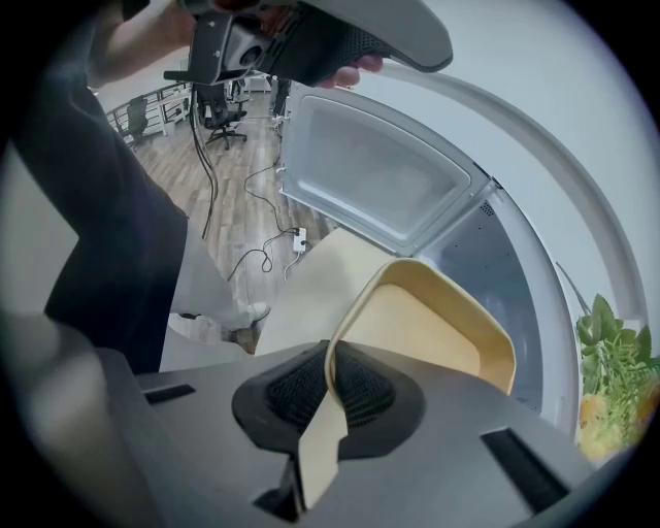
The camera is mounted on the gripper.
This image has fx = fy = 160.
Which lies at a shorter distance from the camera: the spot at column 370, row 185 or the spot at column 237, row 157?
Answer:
the spot at column 370, row 185
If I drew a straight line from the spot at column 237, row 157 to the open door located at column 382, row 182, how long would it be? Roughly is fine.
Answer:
229cm
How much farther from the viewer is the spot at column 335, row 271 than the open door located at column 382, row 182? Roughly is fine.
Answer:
6cm
